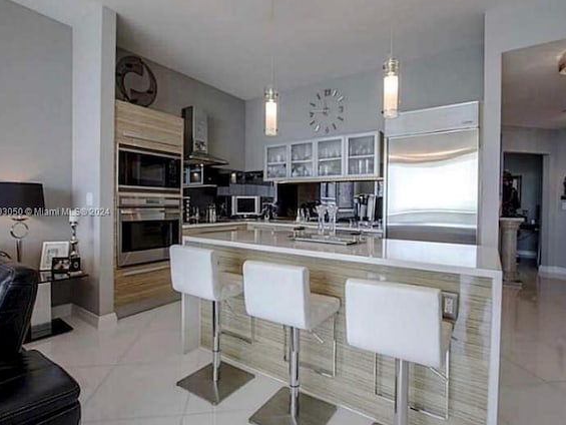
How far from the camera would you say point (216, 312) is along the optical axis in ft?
7.57

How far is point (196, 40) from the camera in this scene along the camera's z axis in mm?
3747

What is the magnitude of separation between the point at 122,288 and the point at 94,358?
99 cm

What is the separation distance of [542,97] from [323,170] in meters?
3.00

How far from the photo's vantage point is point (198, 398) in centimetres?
213

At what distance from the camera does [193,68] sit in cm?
453

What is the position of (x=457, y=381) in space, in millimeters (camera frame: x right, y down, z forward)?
(882, 853, 1664)

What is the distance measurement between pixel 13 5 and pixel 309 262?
3.59 meters

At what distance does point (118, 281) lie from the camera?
3507mm

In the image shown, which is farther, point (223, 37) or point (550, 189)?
point (550, 189)

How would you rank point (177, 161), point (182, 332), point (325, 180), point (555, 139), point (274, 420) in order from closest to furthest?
point (274, 420) → point (182, 332) → point (177, 161) → point (325, 180) → point (555, 139)

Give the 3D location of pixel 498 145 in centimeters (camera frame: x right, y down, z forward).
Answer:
(191, -59, 291)

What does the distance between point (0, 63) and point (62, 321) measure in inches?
96.9

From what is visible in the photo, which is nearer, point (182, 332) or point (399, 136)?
point (182, 332)

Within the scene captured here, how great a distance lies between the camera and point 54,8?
3217mm

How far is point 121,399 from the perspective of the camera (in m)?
2.11

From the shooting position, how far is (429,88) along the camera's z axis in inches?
159

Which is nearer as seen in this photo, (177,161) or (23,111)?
(23,111)

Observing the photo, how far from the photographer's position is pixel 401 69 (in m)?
4.24

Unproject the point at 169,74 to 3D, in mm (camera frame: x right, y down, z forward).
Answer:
(-1514, -1849, 4561)

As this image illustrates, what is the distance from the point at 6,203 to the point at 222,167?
9.93ft

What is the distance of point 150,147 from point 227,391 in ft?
8.83

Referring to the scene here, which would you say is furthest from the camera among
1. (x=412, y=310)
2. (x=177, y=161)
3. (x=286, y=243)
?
(x=177, y=161)
